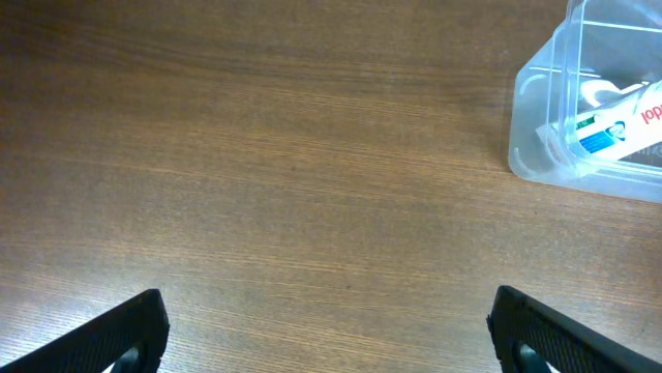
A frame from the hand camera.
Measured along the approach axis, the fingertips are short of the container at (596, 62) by 25 centimeters.
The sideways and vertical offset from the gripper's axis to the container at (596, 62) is 24 centimeters right and 4 centimeters up.
